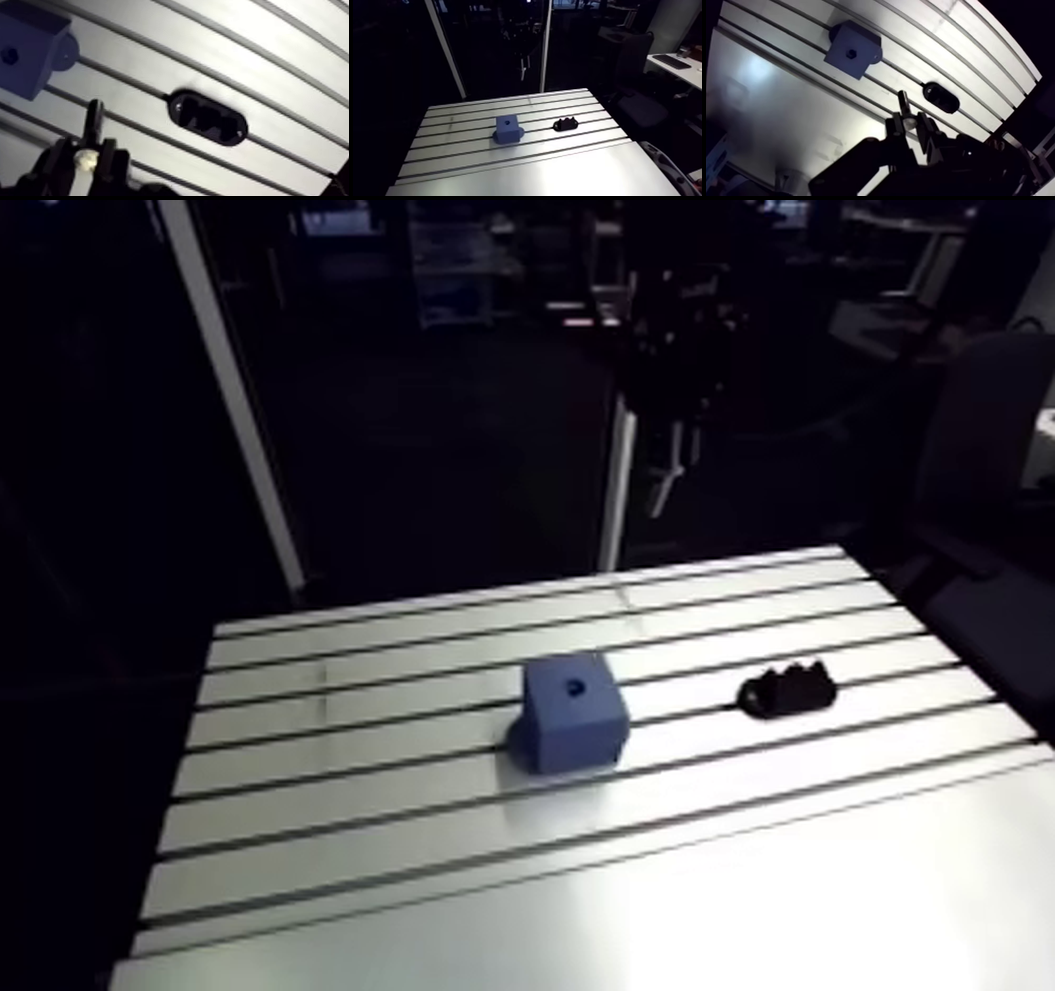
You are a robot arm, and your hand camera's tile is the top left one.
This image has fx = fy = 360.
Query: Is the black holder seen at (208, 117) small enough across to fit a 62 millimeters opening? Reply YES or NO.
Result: YES
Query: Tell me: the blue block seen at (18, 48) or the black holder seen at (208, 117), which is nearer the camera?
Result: The closer one is the blue block.
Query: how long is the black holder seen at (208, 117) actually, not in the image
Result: Around 107 millimeters, longest side.
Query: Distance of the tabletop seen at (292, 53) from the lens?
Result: Looks like 398 millimeters.
